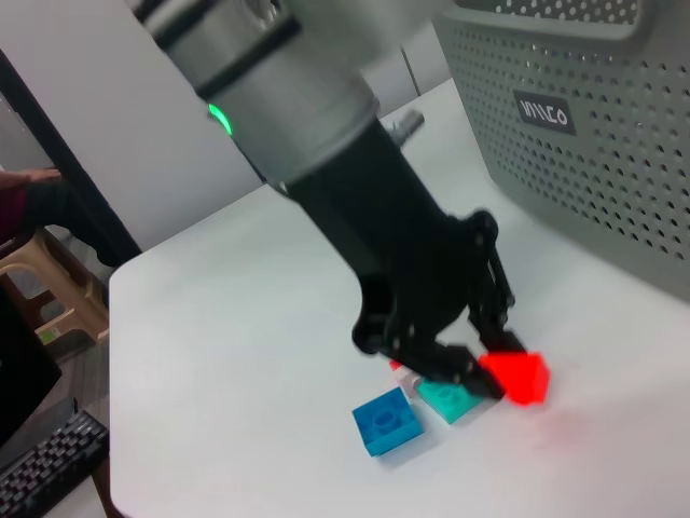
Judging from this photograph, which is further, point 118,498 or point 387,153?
point 118,498

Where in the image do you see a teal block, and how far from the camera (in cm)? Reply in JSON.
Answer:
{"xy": [452, 400], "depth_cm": 35.4}

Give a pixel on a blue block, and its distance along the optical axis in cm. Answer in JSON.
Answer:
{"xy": [387, 422], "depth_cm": 36.1}

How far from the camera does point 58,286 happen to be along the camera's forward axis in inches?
92.05

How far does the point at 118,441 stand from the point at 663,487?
0.362 metres

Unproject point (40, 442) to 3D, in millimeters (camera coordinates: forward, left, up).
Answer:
(878, 414, -240)

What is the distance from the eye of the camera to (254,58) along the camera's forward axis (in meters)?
0.230

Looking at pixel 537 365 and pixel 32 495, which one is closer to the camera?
pixel 537 365

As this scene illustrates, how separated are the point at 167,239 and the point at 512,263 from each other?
498 mm

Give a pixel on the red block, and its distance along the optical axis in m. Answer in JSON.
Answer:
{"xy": [518, 378], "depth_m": 0.312}

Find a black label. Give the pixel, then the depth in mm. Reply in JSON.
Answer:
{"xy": [549, 111], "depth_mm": 365}

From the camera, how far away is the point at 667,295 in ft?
1.194

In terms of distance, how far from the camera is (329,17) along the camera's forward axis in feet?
0.770

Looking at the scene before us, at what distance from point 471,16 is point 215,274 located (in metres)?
0.359

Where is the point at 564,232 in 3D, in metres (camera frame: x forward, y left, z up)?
(0.436, -0.141, 0.020)

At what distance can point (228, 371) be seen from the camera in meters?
0.489

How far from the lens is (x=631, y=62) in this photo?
282 millimetres

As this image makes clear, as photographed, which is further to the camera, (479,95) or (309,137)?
(479,95)

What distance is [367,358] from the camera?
430 millimetres

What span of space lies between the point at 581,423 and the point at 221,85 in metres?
0.229

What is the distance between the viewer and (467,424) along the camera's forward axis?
35.0 cm
